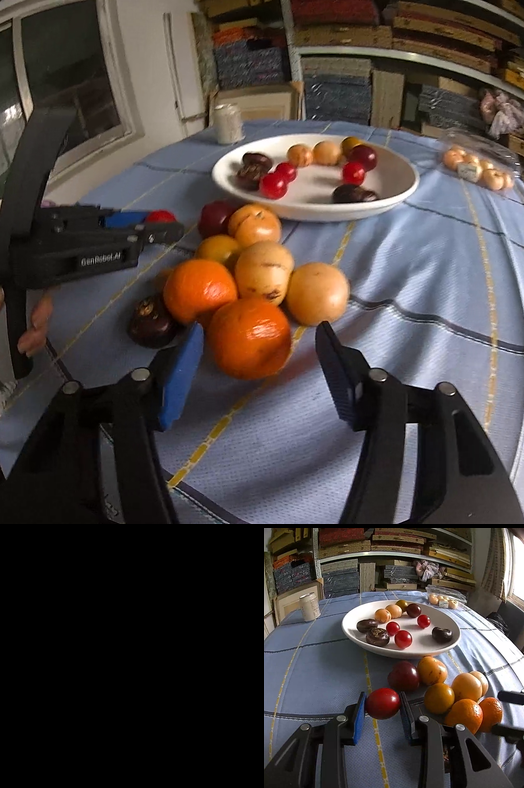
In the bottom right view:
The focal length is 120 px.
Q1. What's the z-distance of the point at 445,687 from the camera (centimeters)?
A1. 12.8

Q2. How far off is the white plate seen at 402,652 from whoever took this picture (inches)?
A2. 6.4

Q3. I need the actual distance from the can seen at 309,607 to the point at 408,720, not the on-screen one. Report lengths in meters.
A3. 0.394

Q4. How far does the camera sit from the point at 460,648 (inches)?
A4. 9.4

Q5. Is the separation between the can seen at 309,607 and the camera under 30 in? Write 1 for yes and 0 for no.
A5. 1

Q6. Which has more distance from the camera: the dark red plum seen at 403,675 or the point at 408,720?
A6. dark red plum seen at 403,675

